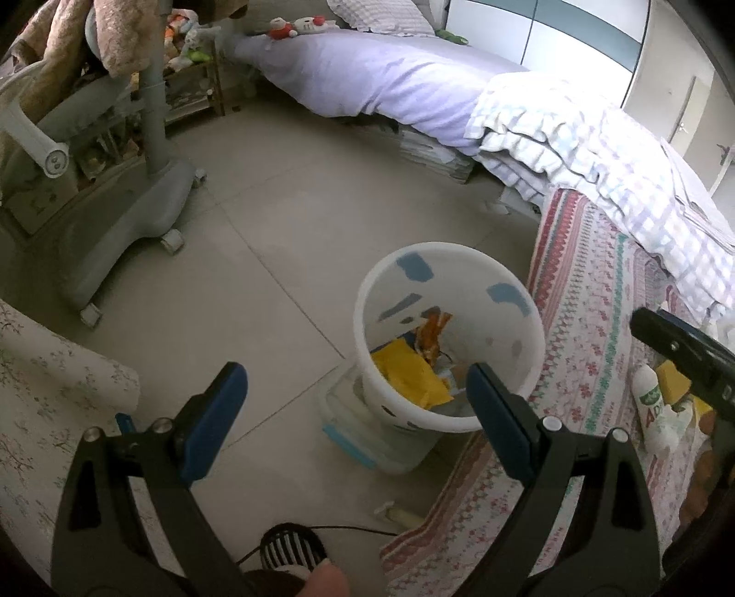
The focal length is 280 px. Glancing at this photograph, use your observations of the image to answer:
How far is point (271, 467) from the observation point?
1.292 ft

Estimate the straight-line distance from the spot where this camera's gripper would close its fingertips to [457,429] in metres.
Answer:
0.115

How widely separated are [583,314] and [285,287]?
0.540 m

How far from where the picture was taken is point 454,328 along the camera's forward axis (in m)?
0.358

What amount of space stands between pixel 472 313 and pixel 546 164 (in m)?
0.316

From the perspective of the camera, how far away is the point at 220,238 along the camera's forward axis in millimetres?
659

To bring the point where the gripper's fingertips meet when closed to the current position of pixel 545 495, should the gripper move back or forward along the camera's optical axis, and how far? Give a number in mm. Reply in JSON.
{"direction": "back", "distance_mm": 92}

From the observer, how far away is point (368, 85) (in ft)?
2.097

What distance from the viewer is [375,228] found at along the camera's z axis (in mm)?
713

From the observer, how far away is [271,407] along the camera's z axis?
45.5cm

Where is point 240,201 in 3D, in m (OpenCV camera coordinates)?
(-0.334, -0.253, 0.741)

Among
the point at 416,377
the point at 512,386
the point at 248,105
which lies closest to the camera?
the point at 512,386

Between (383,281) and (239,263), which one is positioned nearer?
(383,281)

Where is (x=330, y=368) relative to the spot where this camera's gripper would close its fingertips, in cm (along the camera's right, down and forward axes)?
(-4.7, 11.2, 37.4)

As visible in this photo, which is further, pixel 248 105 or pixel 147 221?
pixel 248 105

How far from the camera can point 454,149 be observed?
77.6cm

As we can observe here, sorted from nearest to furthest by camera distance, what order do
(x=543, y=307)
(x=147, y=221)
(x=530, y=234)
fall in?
(x=543, y=307)
(x=147, y=221)
(x=530, y=234)

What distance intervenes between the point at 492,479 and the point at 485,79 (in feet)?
2.315

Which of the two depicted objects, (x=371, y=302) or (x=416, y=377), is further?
(x=416, y=377)

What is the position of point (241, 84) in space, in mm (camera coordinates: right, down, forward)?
(-616, -1097, 1128)

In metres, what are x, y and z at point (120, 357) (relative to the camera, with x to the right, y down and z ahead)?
(-0.536, 0.156, 0.460)

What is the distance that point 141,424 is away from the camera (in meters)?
0.395

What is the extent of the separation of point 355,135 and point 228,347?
89.9cm

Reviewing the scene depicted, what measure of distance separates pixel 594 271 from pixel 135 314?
0.881m

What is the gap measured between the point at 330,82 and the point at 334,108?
0.303ft

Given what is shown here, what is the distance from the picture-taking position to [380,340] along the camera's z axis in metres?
0.370

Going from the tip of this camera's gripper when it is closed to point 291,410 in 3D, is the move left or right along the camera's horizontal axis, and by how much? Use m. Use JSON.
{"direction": "left", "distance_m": 0.114}
